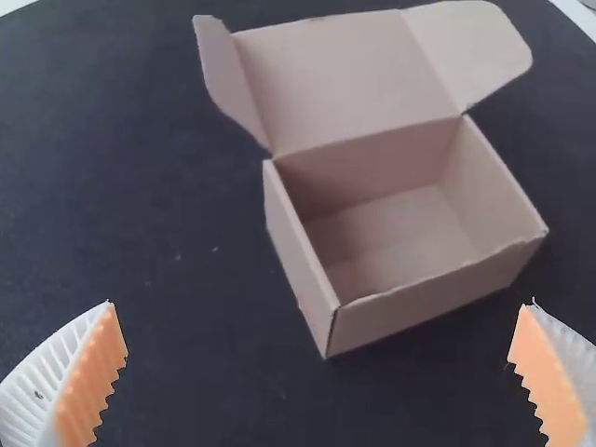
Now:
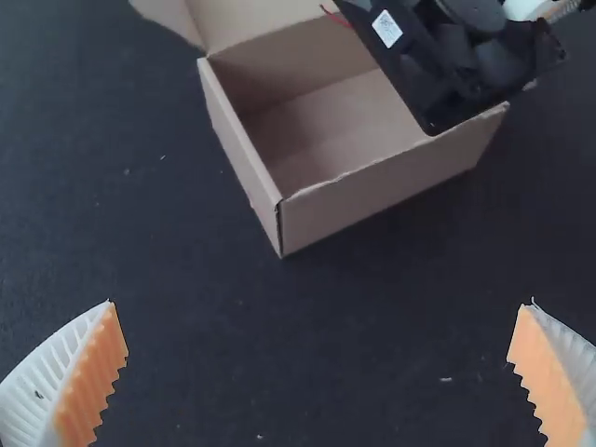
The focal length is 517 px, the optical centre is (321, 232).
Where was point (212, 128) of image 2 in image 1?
[266, 228]
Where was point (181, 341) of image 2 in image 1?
[220, 425]
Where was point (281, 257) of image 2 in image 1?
[325, 358]
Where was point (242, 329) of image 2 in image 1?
[281, 421]
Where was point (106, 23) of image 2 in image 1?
[164, 104]
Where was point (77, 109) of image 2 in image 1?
[131, 186]
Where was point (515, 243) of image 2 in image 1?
hidden
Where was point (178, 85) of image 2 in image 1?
[234, 180]
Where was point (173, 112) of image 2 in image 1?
[228, 206]
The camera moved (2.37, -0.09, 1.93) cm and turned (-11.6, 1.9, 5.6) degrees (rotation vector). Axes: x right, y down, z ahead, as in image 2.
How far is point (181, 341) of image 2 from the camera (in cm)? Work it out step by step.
Same point in image 1: (220, 425)
Lens distortion: too large to triangulate
Depth ≈ 33.8 cm
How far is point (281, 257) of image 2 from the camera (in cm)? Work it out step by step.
Same point in image 1: (325, 358)
Lens distortion: small
Corrected for the turn = (325, 358) rotated by (11.6, -1.9, -5.6) degrees = (315, 251)
Disparity in x = 315 - 281 = 34 px
Pixels from centre = 315 - 321 = -6 px
Depth = (focal length × move right - pixels from centre × move ahead) / disparity = (517 × 2.37 - (-6) × 1.93) / 34 = (1225.29 - (-11.58)) / 34 = 1236.87 / 34 = 36.4 cm
